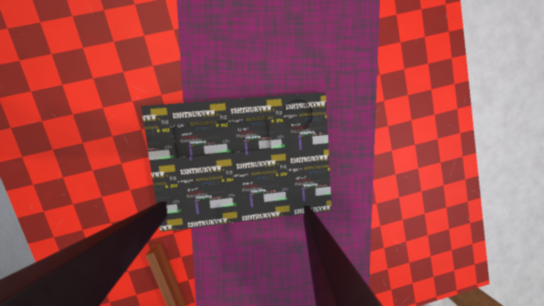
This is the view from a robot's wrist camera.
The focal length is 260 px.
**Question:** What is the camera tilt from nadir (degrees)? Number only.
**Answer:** 10

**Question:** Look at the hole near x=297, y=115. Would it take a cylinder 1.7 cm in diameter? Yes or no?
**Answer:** Yes.

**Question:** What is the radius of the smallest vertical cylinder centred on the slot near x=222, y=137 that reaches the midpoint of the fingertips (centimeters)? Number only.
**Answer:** 4.3

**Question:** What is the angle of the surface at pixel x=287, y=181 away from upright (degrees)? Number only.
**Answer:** 90

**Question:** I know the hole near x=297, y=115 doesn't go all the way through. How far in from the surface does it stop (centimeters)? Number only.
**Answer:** 0.6

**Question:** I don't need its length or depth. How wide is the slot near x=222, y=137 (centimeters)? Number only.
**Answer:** 3.5

